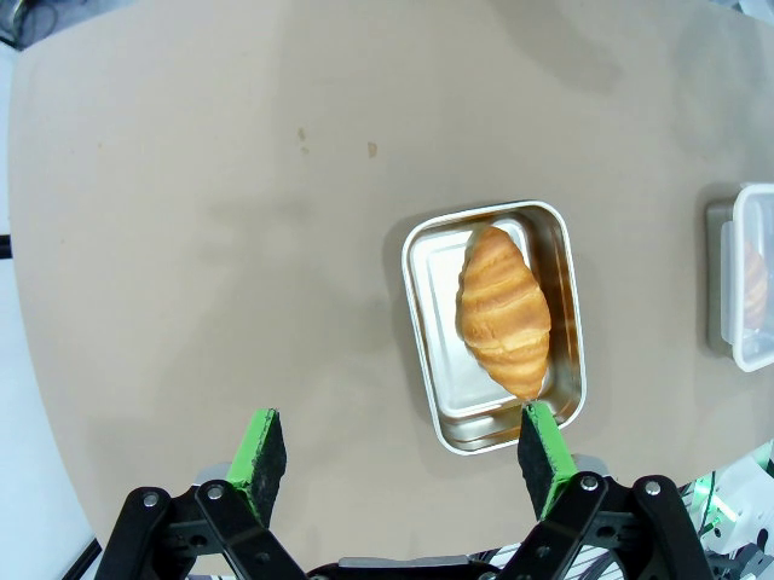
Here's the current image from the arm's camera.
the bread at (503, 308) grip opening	69 millimeters
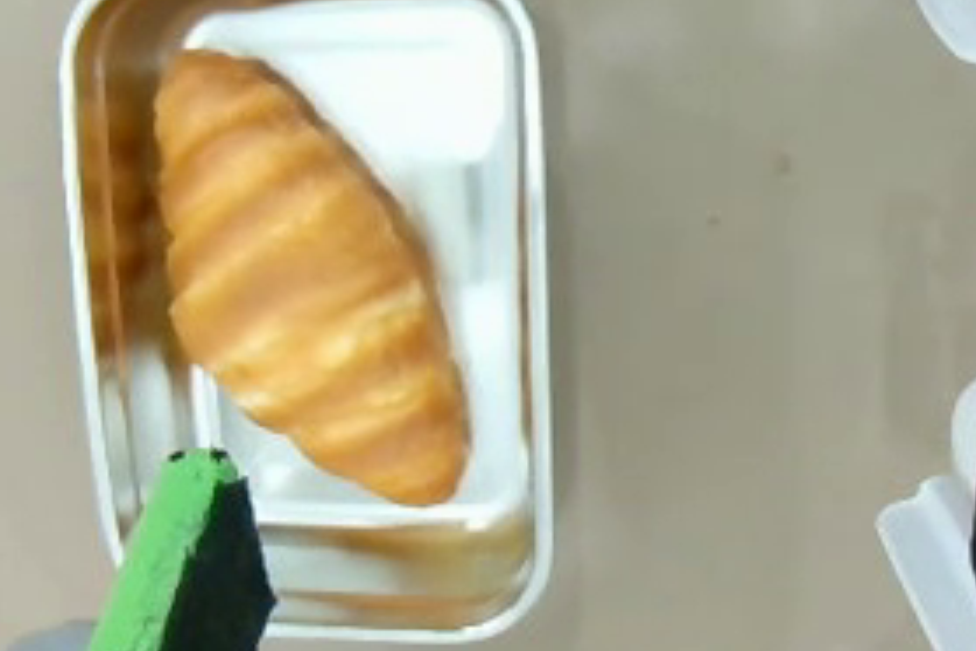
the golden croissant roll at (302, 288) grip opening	71 millimeters
